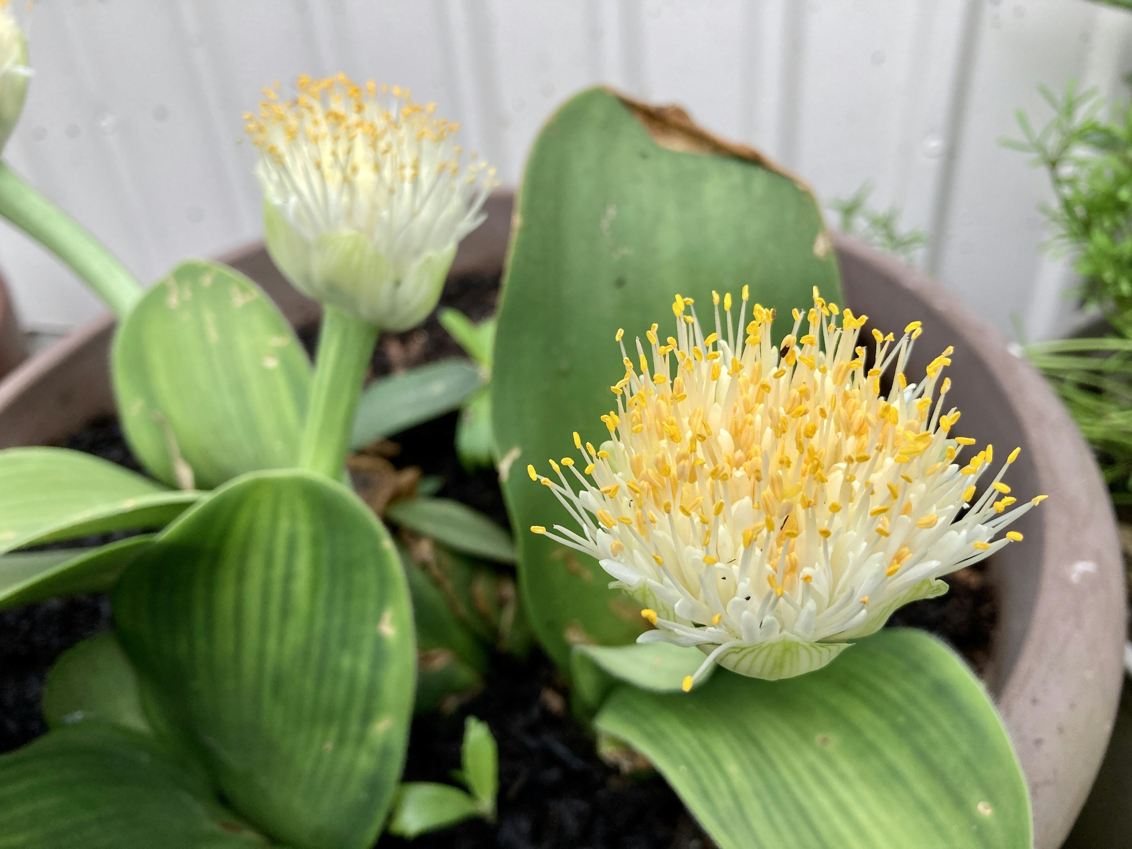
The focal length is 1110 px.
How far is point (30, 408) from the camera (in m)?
0.306
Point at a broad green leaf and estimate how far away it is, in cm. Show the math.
Position in the image: (623, 279)
Endpoints: (541, 641), (686, 125)
Span in the image = √((686 - 541)² + (641 - 125)²) = 536 px
Real span ≈ 10.3 cm
Depth = focal length · real span / span in the image = 1110 · 10.3 / 536 = 21.3 cm
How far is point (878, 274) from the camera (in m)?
0.290
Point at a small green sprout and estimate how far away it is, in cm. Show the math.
Position in the image: (448, 798)
Endpoints: (397, 835), (497, 750)
Span in the image = √((497 - 397)² + (835 - 750)²) = 131 px
Real span ≈ 2.6 cm
Depth = focal length · real span / span in the image = 1110 · 2.6 / 131 = 22.0 cm
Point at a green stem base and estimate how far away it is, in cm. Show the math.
Position in the image: (335, 391)
Endpoints: (319, 472), (349, 314)
Span in the image = √((349 - 319)² + (472 - 314)²) = 161 px
Real span ≈ 3.2 cm
Depth = focal length · real span / span in the image = 1110 · 3.2 / 161 = 22.1 cm
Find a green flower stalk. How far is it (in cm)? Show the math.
Position in the image: (360, 226)
Endpoints: (336, 474), (370, 80)
Span in the image = √((370 - 336)² + (474 - 80)²) = 395 px
Real span ≈ 7.6 cm
Depth = focal length · real span / span in the image = 1110 · 7.6 / 395 = 21.4 cm
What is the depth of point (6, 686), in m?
0.268
